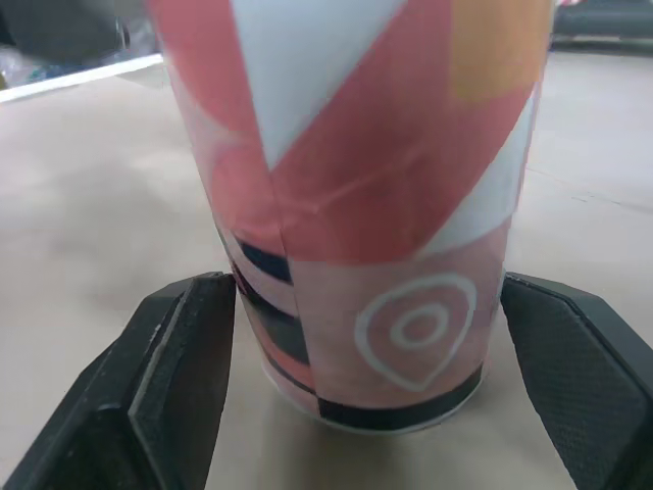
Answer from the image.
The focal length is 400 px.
distance camera to the spot at column 256, row 325 - 91 millimeters
distance from camera to the spot at column 386, row 334 - 75 millimeters
depth reading for the spot at column 567, row 435 - 71 millimeters
farther from viewpoint the spot at column 167, row 393 vs the spot at column 418, row 342 - the spot at column 418, row 342
distance from the spot at column 257, row 239 to the tube at column 378, row 204 - 23 millimeters
